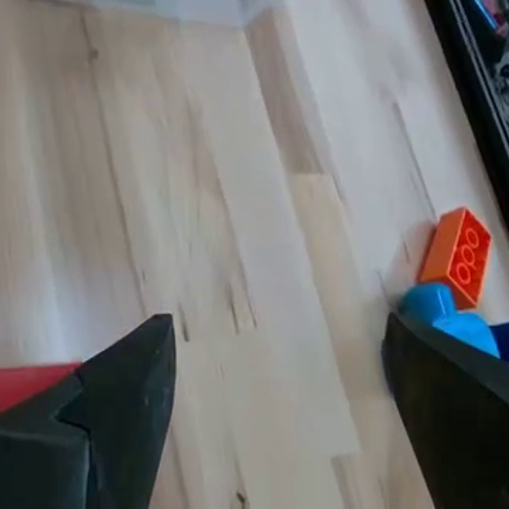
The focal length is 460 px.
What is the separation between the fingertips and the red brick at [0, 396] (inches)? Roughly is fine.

3 in, roughly.

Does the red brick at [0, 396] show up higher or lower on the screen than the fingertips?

The red brick at [0, 396] is lower in the camera image.

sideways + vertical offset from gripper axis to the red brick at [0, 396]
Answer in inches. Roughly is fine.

It's 3 in to the left and 1 in down.

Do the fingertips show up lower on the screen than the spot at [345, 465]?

No.

